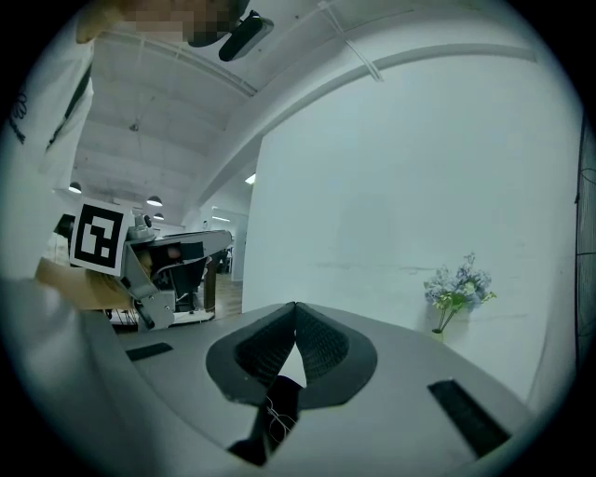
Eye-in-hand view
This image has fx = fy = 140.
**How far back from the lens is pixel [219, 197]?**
~421.5 cm

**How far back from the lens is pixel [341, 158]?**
~56.9 cm

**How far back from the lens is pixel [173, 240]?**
~12.8 cm

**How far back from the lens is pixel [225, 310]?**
~248.8 cm

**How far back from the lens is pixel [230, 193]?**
~428.0 cm

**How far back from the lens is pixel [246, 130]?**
~140.8 cm

